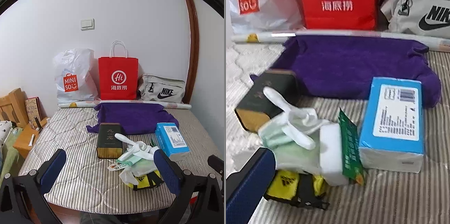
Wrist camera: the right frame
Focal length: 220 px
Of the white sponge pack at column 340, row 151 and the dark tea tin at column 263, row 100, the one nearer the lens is the white sponge pack.
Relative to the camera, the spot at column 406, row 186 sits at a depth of 30 cm.
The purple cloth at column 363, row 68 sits 51 cm from the camera.
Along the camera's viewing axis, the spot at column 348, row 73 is 50 cm out.
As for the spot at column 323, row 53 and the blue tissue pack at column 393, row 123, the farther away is the spot at column 323, row 53.
